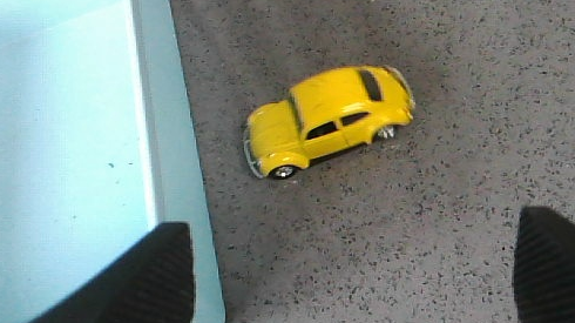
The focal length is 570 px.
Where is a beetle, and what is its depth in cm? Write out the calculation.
Pixel: (330, 121)
Opposite edges: (310, 76), (338, 152)
Size in pixels = sqrt((338 - 310)**2 + (152 - 76)**2) = 81 px
Actual size ~ 5.0 cm
Depth = focal length * actual size / size in pixels = 570 * 5.0 / 81 = 35.2 cm
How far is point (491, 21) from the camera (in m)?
0.409
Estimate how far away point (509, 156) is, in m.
0.347
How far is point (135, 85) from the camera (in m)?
0.294
